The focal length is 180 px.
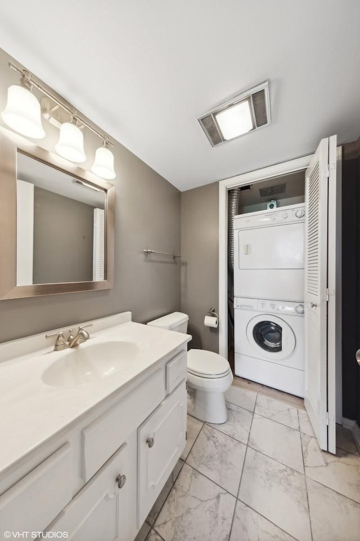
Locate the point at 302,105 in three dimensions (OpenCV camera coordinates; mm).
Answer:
(753, -1017, 1095)

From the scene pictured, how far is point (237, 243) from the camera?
1.99 meters

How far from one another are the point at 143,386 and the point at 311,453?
1341mm

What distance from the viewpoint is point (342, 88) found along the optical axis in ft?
3.27

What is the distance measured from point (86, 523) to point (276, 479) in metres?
1.09

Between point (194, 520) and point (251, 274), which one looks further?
point (251, 274)

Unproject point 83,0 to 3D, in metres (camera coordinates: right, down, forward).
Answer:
(-0.37, -1.04, 0.68)

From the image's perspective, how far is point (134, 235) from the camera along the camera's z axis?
5.02 ft

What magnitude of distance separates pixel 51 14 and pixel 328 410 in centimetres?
252

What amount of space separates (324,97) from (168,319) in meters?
1.91

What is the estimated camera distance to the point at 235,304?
200cm

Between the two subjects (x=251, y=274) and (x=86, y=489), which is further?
(x=251, y=274)

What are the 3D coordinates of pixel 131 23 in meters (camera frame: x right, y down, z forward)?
(-0.21, -1.05, 0.76)

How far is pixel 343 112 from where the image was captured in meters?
1.14

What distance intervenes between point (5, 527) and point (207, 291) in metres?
1.87

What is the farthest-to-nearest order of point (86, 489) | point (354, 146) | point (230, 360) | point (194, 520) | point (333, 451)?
point (230, 360) > point (354, 146) > point (333, 451) > point (194, 520) > point (86, 489)

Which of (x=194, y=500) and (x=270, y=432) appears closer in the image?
(x=194, y=500)

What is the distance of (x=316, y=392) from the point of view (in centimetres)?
127

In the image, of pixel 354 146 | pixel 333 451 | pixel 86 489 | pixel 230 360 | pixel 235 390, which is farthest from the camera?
pixel 230 360

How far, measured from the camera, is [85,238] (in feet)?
3.77

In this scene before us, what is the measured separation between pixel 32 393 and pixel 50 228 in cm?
79

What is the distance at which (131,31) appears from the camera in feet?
2.56

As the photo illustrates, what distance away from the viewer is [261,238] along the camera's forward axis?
6.07 ft
